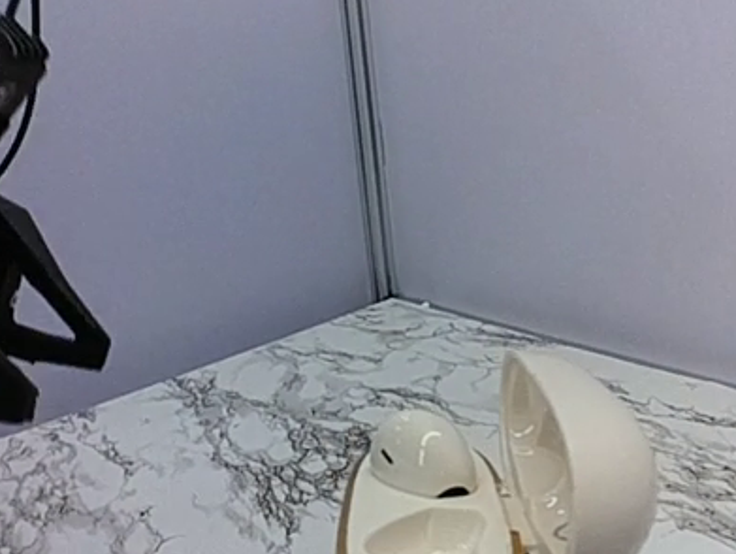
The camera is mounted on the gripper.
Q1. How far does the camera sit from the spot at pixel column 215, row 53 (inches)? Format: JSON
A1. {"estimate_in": 32.1}

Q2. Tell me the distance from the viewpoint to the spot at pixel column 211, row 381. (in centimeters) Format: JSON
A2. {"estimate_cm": 74.2}

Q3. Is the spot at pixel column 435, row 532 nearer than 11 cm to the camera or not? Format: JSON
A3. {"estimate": true}

